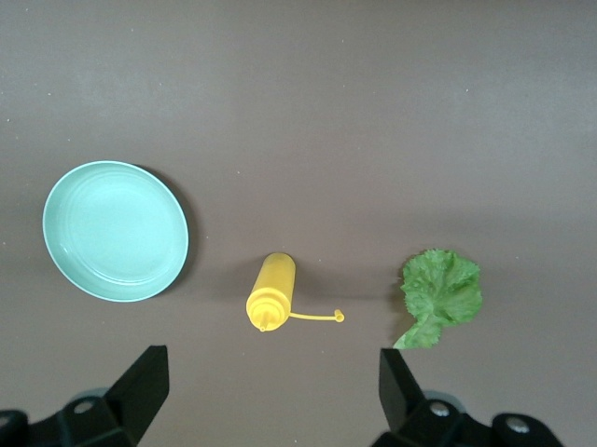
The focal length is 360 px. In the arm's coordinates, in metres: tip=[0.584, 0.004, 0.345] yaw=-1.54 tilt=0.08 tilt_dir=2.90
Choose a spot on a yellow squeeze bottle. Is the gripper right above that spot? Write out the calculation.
Yellow squeeze bottle: at (270, 298)
Where the gripper would land: (295, 219)
Offset right in the image ≈ -0.023 m
Offset up in the image ≈ -0.056 m
Image right, in the arm's axes = (cos(yaw), sin(yaw)) = (cos(-1.54), sin(-1.54)) = (0.031, -1.000)
Image up, in the arm's axes = (-sin(yaw), cos(yaw)) = (1.000, 0.031)
Move = offset right × image right + offset up × image up = -0.023 × (0.031, -1.000) + (-0.056) × (1.000, 0.031) = (-0.057, 0.021) m
Target = tip + move = (0.584, 0.004) + (-0.057, 0.021) = (0.527, 0.025) m
Length of the move = √((-0.057)² + 0.021²) = 0.061 m
Lined up (within 0.02 m)? 0.061 ≥ 0.02, so no
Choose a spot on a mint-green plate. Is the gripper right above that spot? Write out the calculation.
Mint-green plate: at (115, 223)
Where the gripper would land: (295, 219)
Offset right in the image ≈ -0.252 m
Offset up in the image ≈ -0.002 m
Image right, in the arm's axes = (cos(yaw), sin(yaw)) = (cos(-1.54), sin(-1.54)) = (0.031, -1.000)
Image up, in the arm's axes = (-sin(yaw), cos(yaw)) = (1.000, 0.031)
Move = offset right × image right + offset up × image up = -0.252 × (0.031, -1.000) + (-0.002) × (1.000, 0.031) = (-0.010, 0.252) m
Target = tip + move = (0.584, 0.004) + (-0.010, 0.252) = (0.574, 0.256) m
Length of the move = √((-0.010)² + 0.252²) = 0.252 m
Lined up (within 0.02 m)? 0.252 ≥ 0.02, so no
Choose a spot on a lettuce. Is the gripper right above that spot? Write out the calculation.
Lettuce: at (440, 286)
Where the gripper would land: (295, 219)
Offset right in the image ≈ 0.205 m
Offset up in the image ≈ -0.098 m
Image right, in the arm's axes = (cos(yaw), sin(yaw)) = (cos(-1.54), sin(-1.54)) = (0.031, -1.000)
Image up, in the arm's axes = (-sin(yaw), cos(yaw)) = (1.000, 0.031)
Move = offset right × image right + offset up × image up = 0.205 × (0.031, -1.000) + (-0.098) × (1.000, 0.031) = (-0.092, -0.208) m
Target = tip + move = (0.584, 0.004) + (-0.092, -0.208) = (0.492, -0.204) m
Length of the move = √((-0.092)² + (-0.208)²) = 0.227 m
Lined up (within 0.02 m)? 0.227 ≥ 0.02, so no
